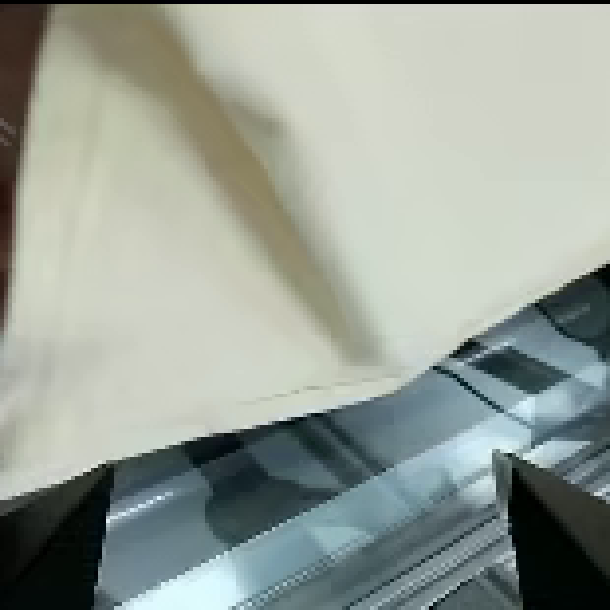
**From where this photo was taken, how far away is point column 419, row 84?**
0.265 metres.

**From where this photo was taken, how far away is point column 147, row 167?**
0.223 metres.

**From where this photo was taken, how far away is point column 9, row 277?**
0.217 metres.

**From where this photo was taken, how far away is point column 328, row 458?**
0.360 metres.

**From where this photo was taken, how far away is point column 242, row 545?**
0.355 metres.

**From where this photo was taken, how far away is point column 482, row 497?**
0.472 metres.

